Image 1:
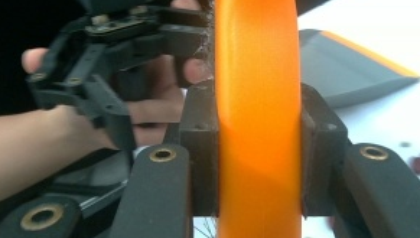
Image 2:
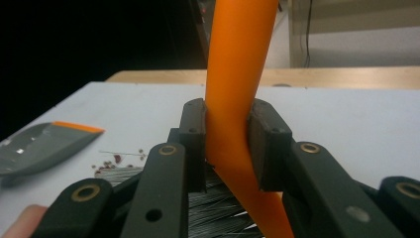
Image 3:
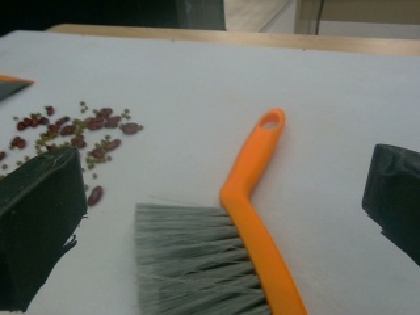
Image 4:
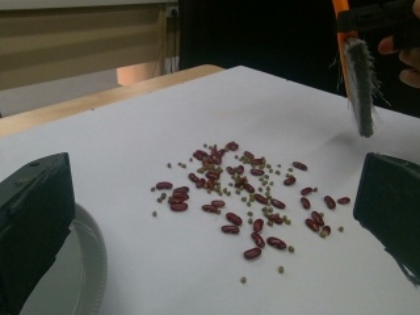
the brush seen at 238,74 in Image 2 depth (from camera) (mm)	82
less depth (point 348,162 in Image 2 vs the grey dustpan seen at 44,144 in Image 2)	point 348,162 in Image 2
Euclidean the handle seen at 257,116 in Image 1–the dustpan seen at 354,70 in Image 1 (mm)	324
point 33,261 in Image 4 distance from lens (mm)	64
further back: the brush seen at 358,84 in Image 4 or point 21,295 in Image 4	brush seen at 358,84 in Image 4
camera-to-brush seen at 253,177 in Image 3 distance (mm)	202
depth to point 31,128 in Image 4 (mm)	375
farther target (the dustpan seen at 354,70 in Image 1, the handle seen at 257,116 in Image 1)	dustpan
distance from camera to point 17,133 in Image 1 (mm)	328
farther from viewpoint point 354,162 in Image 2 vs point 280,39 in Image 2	point 280,39 in Image 2
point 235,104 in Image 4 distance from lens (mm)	503
